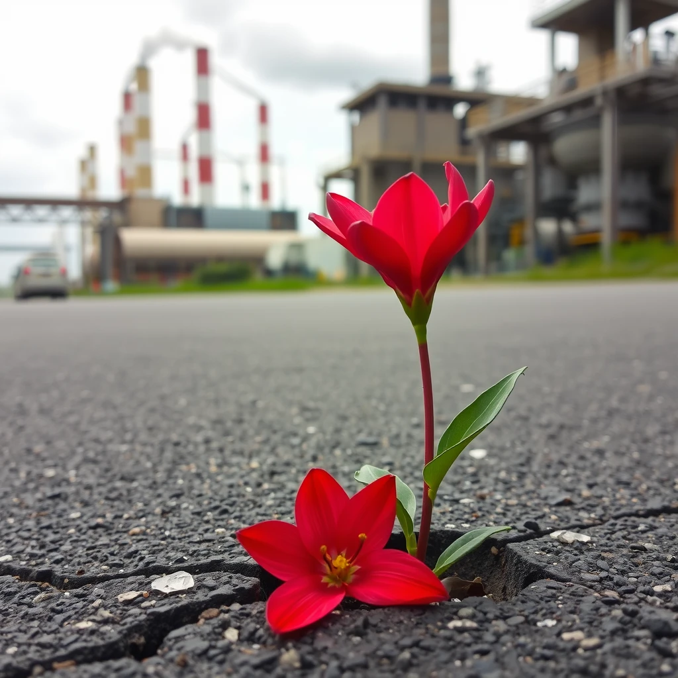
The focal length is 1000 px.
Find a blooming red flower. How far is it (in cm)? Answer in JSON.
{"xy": [337, 554], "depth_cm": 29.4}
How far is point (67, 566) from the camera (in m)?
0.34
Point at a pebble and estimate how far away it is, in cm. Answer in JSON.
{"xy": [173, 582], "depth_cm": 32.4}
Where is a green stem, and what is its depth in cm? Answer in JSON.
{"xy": [427, 443], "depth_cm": 29.8}
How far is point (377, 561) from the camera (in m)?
0.29
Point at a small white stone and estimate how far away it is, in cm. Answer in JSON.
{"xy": [569, 536], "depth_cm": 35.9}
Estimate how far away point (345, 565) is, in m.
0.29
